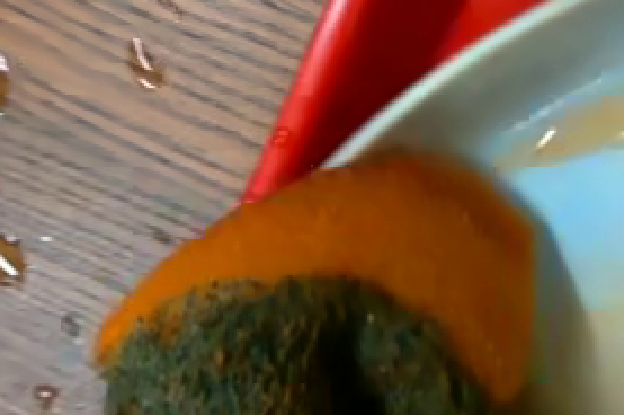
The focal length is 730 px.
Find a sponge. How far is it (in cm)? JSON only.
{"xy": [339, 305], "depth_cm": 7.2}
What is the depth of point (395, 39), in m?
0.089
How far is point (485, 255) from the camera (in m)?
0.083
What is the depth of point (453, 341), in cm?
7.5
